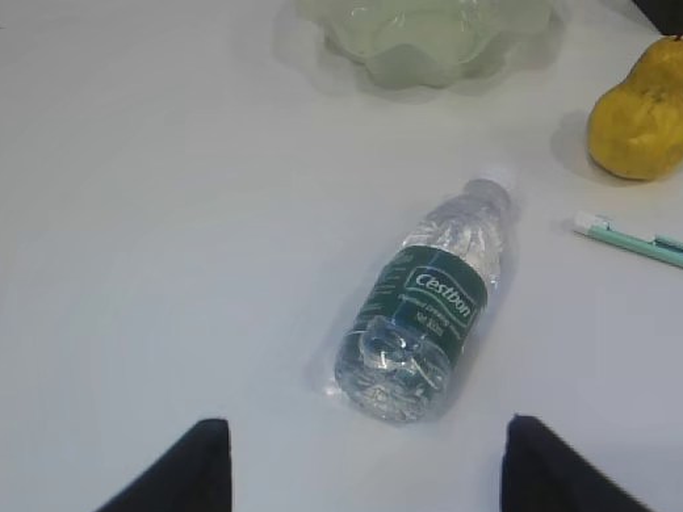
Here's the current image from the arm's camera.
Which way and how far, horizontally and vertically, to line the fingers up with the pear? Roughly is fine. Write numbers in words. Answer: right: eighteen centimetres; up: two centimetres
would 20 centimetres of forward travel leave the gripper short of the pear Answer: yes
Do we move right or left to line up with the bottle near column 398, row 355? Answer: right
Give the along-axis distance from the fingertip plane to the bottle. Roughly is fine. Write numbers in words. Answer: nineteen centimetres
